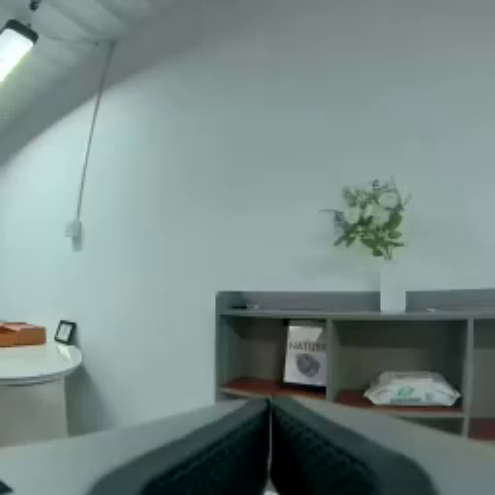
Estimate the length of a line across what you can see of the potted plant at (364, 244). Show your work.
Physical size ≈ 16.2 cm
Edge pixels: (335, 243), (403, 246)
Size in pixels = √((403 − 335)² + (246 − 243)²) = 68 px
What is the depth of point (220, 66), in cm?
112.4
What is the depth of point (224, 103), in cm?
107.8
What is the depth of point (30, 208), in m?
1.680
